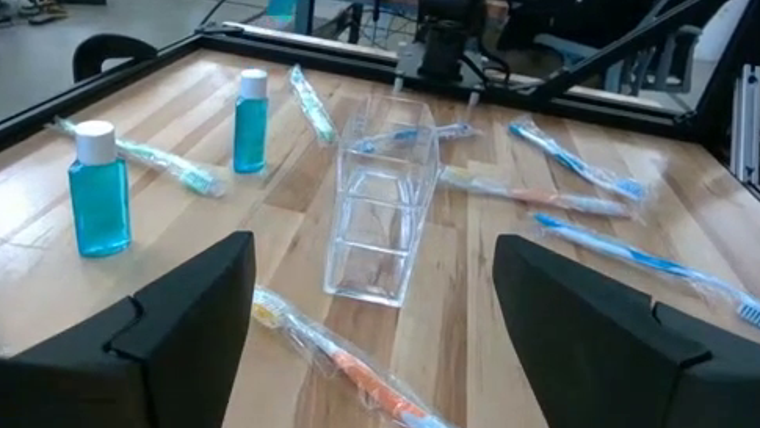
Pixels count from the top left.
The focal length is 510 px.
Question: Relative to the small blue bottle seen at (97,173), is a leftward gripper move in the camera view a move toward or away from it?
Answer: Toward

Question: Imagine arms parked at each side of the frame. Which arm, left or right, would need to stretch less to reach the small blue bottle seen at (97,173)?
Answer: Left

